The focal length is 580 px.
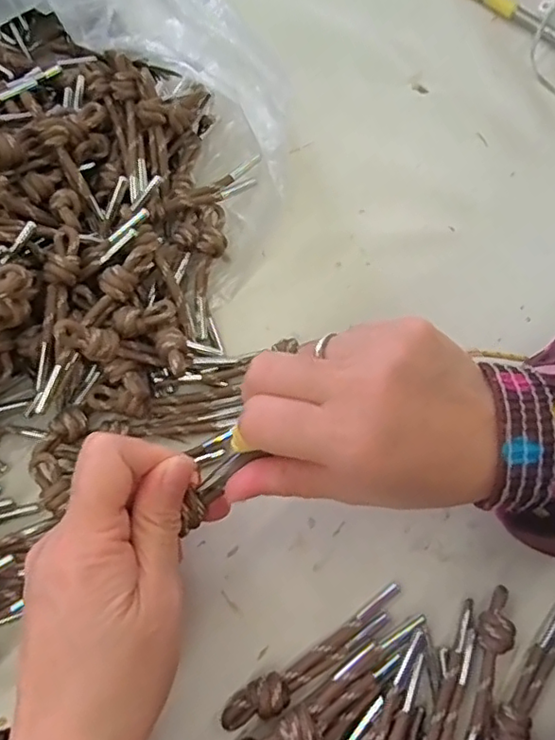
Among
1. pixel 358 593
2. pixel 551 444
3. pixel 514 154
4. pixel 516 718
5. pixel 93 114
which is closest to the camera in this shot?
pixel 551 444

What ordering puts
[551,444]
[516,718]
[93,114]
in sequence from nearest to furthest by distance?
[551,444] → [516,718] → [93,114]

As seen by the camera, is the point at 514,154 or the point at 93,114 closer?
the point at 93,114

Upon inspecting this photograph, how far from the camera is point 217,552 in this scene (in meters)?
0.294

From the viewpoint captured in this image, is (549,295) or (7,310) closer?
(7,310)

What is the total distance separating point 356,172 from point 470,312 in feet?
0.387

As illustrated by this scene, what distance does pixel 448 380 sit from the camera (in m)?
0.228

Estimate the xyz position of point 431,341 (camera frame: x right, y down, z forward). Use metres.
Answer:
(0.061, -0.012, 0.227)

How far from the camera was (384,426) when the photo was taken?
0.212 metres

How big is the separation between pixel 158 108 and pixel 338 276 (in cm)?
14.3

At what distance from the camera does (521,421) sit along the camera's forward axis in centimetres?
23.0

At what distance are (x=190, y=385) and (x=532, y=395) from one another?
0.568ft

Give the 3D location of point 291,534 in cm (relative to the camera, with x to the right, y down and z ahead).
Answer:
(0.8, 8.1, 29.9)

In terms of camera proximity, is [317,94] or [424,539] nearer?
[424,539]

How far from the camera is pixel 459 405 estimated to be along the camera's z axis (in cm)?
22.9

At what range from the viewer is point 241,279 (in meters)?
0.344

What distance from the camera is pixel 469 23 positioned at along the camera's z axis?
16.44 inches

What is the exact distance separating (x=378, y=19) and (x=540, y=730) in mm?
458

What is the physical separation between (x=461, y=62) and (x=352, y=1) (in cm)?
10.8

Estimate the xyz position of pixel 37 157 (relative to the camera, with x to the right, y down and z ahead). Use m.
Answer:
(-0.130, -0.116, 0.314)

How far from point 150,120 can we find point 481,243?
0.695 feet

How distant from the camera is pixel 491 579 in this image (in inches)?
11.28

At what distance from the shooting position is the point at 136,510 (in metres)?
0.236
